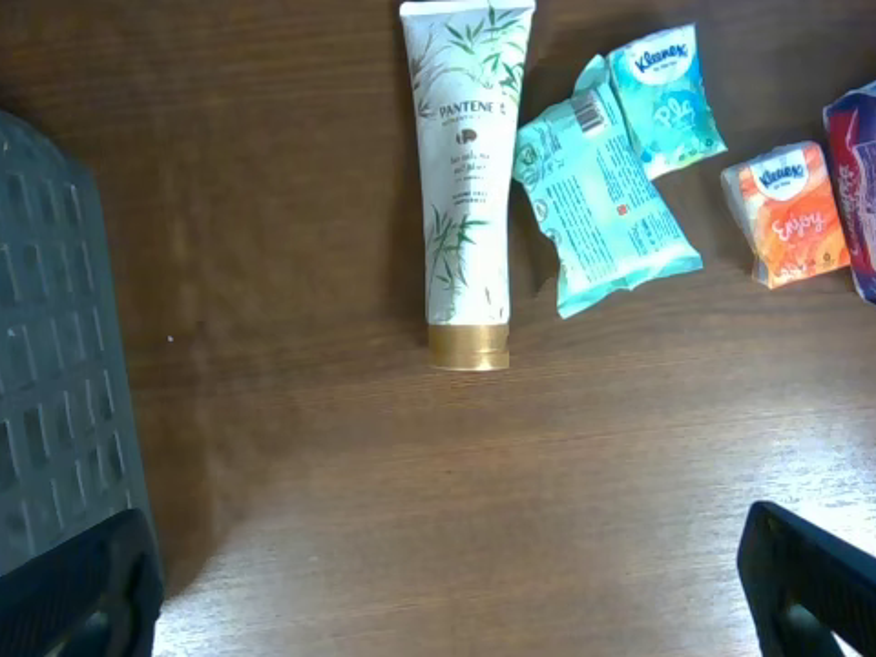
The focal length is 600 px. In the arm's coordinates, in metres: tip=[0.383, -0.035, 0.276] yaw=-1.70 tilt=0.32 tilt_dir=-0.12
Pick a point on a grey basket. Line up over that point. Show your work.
Grey basket: pixel (2, 444)
Where the gripper would land: (452, 334)
Gap right in the picture ≈ -0.185 m
Gap up in the picture ≈ -0.035 m
Picture right, in the arm's axes = (cos(yaw), sin(yaw)) = (cos(-1.70), sin(-1.70)) = (-0.129, -0.992)
Picture up, in the arm's axes = (-sin(yaw), cos(yaw)) = (0.992, -0.129)
Move = gap right × picture right + gap up × picture up = -0.185 × (-0.129, -0.992) + (-0.035) × (0.992, -0.129) = (-0.011, 0.188) m
New position = tip + move = (0.383, -0.035) + (-0.011, 0.188) = (0.372, 0.153) m
Length of the move = √((-0.011)² + 0.188²) = 0.188 m
Lined up before the move (within 0.02 m)? 0.188 ≥ 0.02, so no
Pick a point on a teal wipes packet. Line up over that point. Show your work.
Teal wipes packet: pixel (606, 221)
Where the gripper would land: (452, 334)
Gap right in the picture ≈ 0.085 m
Gap up in the picture ≈ 0.062 m
Picture right, in the arm's axes = (cos(yaw), sin(yaw)) = (cos(-1.70), sin(-1.70)) = (-0.129, -0.992)
Picture up, in the arm's axes = (-sin(yaw), cos(yaw)) = (0.992, -0.129)
Move = gap right × picture right + gap up × picture up = 0.085 × (-0.129, -0.992) + 0.062 × (0.992, -0.129) = (0.051, -0.092) m
New position = tip + move = (0.383, -0.035) + (0.051, -0.092) = (0.434, -0.127) m
Length of the move = √(0.051² + (-0.092)²) = 0.105 m
Lined up before the move (within 0.02 m)? 0.105 ≥ 0.02, so no
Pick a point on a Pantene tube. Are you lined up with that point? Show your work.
Pantene tube: pixel (464, 33)
Where the gripper would land: (452, 334)
Gap right in the picture ≈ 0.005 m
Gap up in the picture ≈ 0.166 m
Picture right, in the arm's axes = (cos(yaw), sin(yaw)) = (cos(-1.70), sin(-1.70)) = (-0.129, -0.992)
Picture up, in the arm's axes = (-sin(yaw), cos(yaw)) = (0.992, -0.129)
Move = gap right × picture right + gap up × picture up = 0.005 × (-0.129, -0.992) + 0.166 × (0.992, -0.129) = (0.164, -0.026) m
New position = tip + move = (0.383, -0.035) + (0.164, -0.026) = (0.547, -0.061) m
Length of the move = √(0.164² + (-0.026)²) = 0.166 m
Lined up (within 0.02 m)? 0.166 ≥ 0.02, so no
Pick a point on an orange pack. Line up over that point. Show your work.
Orange pack: pixel (776, 185)
Where the gripper would land: (452, 334)
Gap right in the picture ≈ 0.185 m
Gap up in the picture ≈ 0.085 m
Picture right, in the arm's axes = (cos(yaw), sin(yaw)) = (cos(-1.70), sin(-1.70)) = (-0.129, -0.992)
Picture up, in the arm's axes = (-sin(yaw), cos(yaw)) = (0.992, -0.129)
Move = gap right × picture right + gap up × picture up = 0.185 × (-0.129, -0.992) + 0.085 × (0.992, -0.129) = (0.060, -0.194) m
New position = tip + move = (0.383, -0.035) + (0.060, -0.194) = (0.443, -0.229) m
Length of the move = √(0.060² + (-0.194)²) = 0.203 m
Lined up before the move (within 0.02 m)? 0.203 ≥ 0.02, so no
